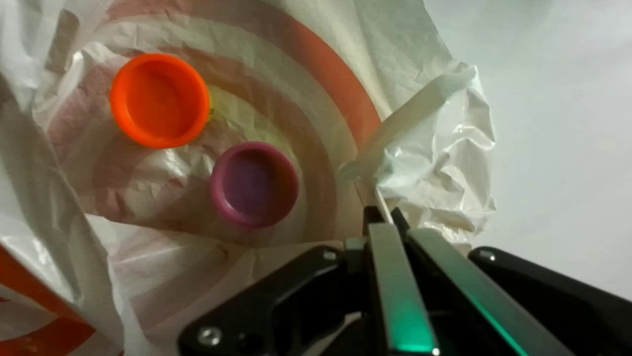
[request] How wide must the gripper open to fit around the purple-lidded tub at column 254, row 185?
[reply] approx. 5.3 cm
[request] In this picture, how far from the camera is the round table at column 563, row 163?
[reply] approx. 27.7 cm
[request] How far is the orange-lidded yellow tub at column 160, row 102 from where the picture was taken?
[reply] approx. 20.3 cm
